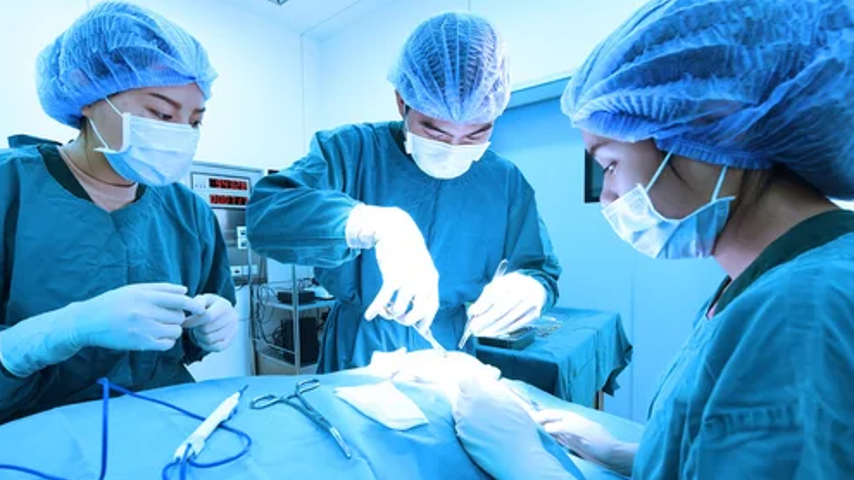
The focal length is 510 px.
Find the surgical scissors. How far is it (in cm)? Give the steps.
Location: (304, 410)
Edge pixels: (264, 394), (351, 454)
Size in pixels = √((351 − 264)² + (454 − 394)²) = 106 px
Actual size ≈ 13.9 cm
Distance from the camera = focal length × actual size / size in pixels = 510 × 13.9 / 106 = 66.9 cm
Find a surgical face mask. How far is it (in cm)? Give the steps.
Location: (668, 230)
Edge pixels: (602, 214), (723, 227)
Size in pixels = √((723 − 602)² + (227 − 214)²) = 122 px
Actual size ≈ 13.2 cm
Distance from the camera = focal length × actual size / size in pixels = 510 × 13.2 / 122 = 55.2 cm
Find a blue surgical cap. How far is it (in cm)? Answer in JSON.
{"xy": [749, 76], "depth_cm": 46.6}
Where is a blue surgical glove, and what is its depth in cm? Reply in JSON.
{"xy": [99, 327], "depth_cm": 62.3}
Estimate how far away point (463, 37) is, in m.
0.818
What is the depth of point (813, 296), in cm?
38.9
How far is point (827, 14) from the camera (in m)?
0.451
